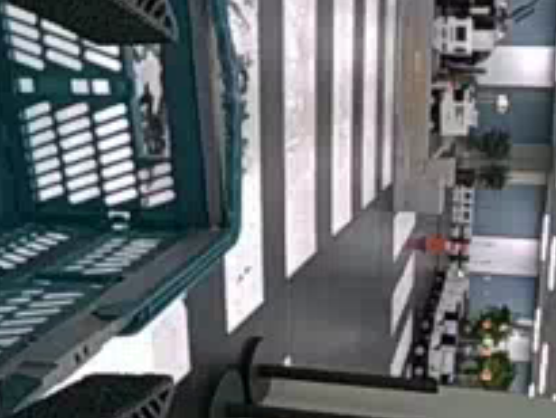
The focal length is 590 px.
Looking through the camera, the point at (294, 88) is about 3.16 metres away.
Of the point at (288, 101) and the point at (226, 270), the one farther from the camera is the point at (288, 101).
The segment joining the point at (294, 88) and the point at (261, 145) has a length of 0.51 metres.
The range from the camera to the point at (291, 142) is 3.19 metres.
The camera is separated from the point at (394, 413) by 2.90 metres.
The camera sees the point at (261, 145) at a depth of 2.82 metres.
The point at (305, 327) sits 3.66 metres from the camera.
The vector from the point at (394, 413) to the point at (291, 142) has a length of 1.50 metres.
